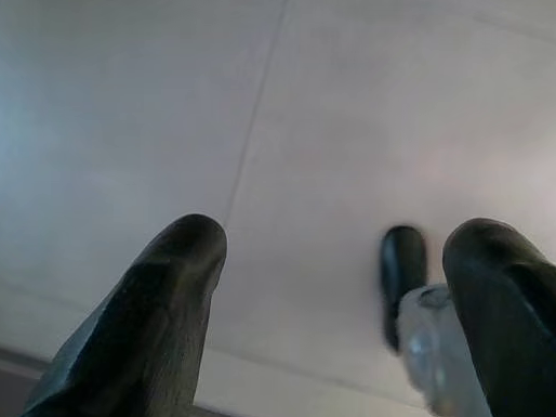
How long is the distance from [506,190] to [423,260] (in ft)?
0.503

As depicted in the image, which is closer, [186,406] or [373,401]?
[186,406]

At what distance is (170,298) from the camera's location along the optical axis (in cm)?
6.9

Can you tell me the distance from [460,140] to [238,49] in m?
0.333

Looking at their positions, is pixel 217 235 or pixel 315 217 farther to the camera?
pixel 315 217

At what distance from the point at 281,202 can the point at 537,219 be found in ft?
1.195

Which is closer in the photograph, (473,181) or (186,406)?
(186,406)

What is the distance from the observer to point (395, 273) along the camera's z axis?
60.1cm

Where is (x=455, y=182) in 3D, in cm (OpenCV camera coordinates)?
(25.1, -3.7, 60.9)

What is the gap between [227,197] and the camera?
0.641 m

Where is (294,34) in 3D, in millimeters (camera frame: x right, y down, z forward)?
(24, -241, 616)

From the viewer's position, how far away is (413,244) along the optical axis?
60.8cm

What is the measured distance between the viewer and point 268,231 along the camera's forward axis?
64.0 cm

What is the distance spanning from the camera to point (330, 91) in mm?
617

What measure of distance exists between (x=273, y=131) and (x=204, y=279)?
553 millimetres

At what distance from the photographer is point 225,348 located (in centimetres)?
65.4

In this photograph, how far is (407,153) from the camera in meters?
0.612

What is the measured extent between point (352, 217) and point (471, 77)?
0.827 ft

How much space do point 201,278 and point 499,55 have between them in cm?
63.7

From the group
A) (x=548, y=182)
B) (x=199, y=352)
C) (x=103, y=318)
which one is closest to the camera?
(x=103, y=318)

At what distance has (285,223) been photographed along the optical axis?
2.092 feet

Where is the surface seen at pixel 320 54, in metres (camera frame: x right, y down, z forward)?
(0.060, -0.213, 0.615)

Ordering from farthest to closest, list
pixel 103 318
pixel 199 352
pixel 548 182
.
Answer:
pixel 548 182, pixel 199 352, pixel 103 318
